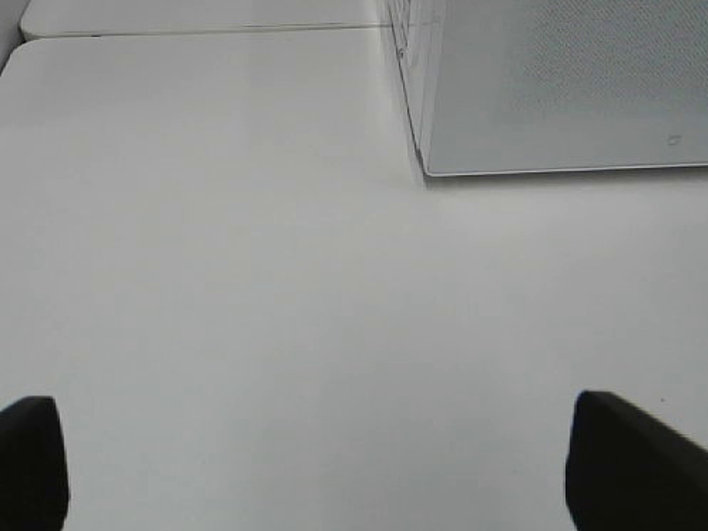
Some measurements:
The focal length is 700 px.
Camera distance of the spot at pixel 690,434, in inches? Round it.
15 inches

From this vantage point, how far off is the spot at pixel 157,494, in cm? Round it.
37 centimeters

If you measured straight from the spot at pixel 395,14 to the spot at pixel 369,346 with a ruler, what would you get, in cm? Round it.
34 centimeters

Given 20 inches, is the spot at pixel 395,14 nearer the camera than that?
nope

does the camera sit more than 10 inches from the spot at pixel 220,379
yep

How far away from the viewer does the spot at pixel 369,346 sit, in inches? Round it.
17 inches

